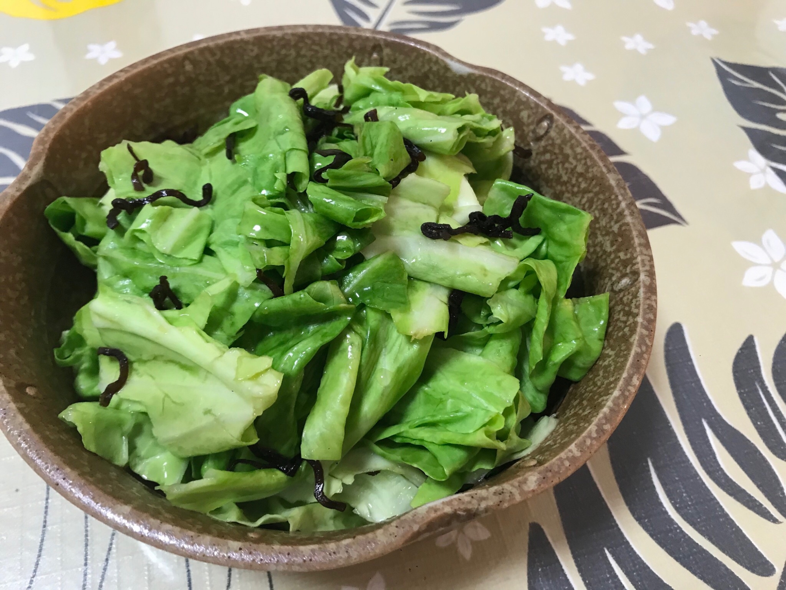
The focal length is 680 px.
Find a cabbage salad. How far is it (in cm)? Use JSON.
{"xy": [324, 303], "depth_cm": 18.1}
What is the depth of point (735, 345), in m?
0.254
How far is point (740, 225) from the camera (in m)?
0.285
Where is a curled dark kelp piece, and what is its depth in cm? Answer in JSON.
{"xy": [485, 224], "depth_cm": 19.9}
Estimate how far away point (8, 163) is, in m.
0.275
